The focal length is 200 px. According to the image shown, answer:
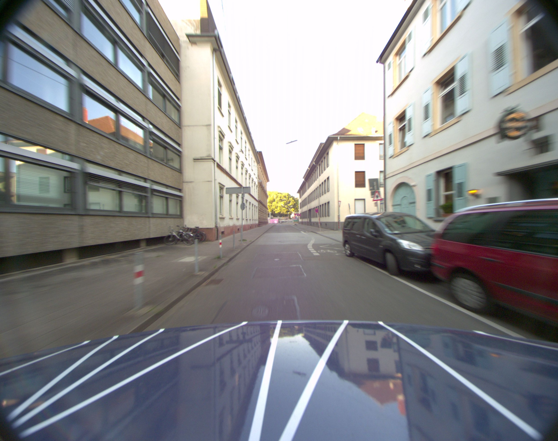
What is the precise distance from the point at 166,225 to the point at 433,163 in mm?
13982

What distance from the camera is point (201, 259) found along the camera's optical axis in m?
8.18

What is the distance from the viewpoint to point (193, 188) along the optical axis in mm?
13576

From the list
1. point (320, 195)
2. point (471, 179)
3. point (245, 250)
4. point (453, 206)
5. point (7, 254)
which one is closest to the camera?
point (7, 254)

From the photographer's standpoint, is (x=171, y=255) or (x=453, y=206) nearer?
(x=453, y=206)

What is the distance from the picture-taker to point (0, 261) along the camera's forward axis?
15.5 feet

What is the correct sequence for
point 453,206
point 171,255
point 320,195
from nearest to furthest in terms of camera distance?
point 453,206
point 171,255
point 320,195

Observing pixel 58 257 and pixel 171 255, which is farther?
pixel 171 255

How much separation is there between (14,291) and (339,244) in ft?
43.3

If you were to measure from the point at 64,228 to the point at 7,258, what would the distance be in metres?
1.46

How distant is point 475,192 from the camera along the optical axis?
6.77 meters

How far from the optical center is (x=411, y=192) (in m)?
10.4

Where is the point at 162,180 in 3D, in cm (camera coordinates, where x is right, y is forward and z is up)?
(-673, 1119, 239)

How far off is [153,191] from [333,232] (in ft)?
57.8

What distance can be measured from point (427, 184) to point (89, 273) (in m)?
13.4

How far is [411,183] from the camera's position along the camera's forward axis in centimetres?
1004

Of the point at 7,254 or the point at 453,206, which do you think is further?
the point at 453,206

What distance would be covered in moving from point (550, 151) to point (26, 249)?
14716 millimetres

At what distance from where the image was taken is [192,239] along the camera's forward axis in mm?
11187

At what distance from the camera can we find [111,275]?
5833 mm

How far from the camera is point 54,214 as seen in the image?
19.3ft

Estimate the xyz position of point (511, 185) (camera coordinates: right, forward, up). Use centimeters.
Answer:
(668, 565, 107)

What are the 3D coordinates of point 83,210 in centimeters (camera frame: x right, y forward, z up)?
(-667, 664, 41)
